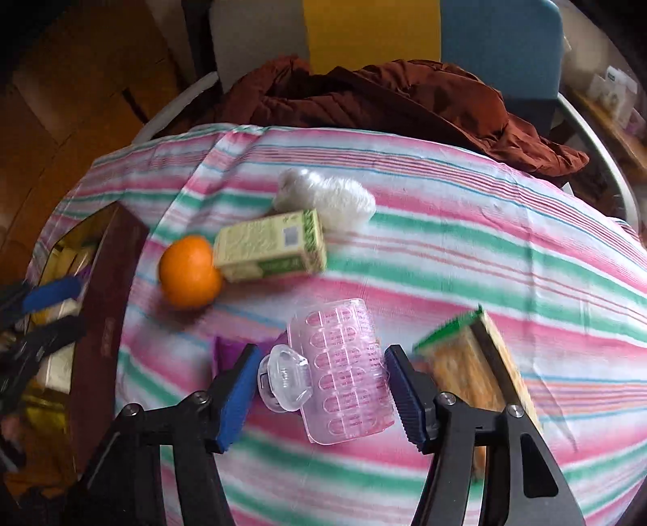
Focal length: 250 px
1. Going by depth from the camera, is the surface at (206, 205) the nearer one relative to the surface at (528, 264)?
No
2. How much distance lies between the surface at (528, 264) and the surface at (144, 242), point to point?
About 14.5 inches
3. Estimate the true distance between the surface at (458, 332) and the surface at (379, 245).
About 3.2 inches
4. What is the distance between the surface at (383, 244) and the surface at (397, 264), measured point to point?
About 0.7 inches
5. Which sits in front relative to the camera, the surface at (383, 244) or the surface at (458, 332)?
The surface at (458, 332)
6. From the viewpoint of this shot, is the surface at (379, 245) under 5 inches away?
No
